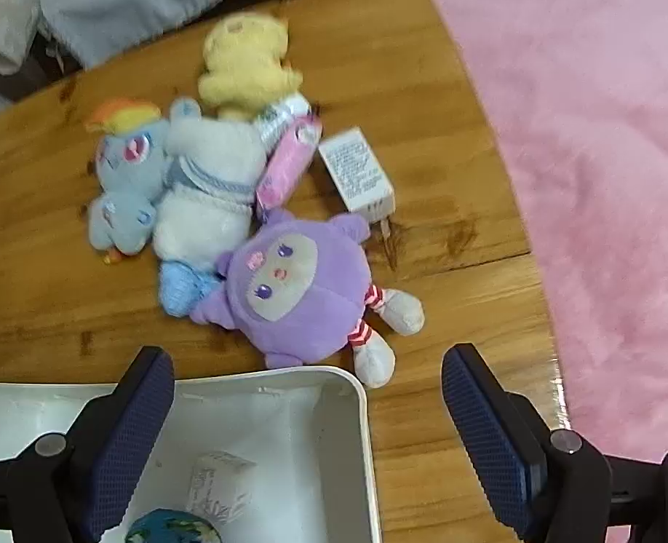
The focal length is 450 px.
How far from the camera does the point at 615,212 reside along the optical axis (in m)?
0.42

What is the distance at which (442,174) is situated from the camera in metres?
0.33

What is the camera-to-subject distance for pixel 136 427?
0.09m

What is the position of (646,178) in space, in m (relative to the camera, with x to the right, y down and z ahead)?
(0.367, -0.098, 0.423)

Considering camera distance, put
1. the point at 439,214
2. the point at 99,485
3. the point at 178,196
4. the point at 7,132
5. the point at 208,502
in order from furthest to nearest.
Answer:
the point at 7,132, the point at 439,214, the point at 178,196, the point at 208,502, the point at 99,485

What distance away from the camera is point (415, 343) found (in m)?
0.30

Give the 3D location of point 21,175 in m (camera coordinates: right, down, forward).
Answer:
(-0.361, -0.105, 0.419)

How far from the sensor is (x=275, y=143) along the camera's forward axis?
12.63 inches

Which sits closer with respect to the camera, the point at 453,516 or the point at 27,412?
the point at 453,516

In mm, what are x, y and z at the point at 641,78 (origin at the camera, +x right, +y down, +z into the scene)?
(417, -244, 455)

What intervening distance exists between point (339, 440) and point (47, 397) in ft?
0.79

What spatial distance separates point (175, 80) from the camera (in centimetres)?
41.0

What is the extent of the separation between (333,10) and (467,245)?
27.7cm

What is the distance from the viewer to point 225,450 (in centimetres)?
30.2

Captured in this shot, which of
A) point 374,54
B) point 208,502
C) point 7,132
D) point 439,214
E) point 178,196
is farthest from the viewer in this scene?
point 7,132

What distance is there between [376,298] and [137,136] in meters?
0.22

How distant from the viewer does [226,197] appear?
0.30 m

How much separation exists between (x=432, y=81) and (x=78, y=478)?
1.243ft

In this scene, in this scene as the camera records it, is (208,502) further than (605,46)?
No

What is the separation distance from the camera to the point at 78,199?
391 mm

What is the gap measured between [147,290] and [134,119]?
14.0 cm

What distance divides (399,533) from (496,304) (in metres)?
0.17

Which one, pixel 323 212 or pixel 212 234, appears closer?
pixel 212 234
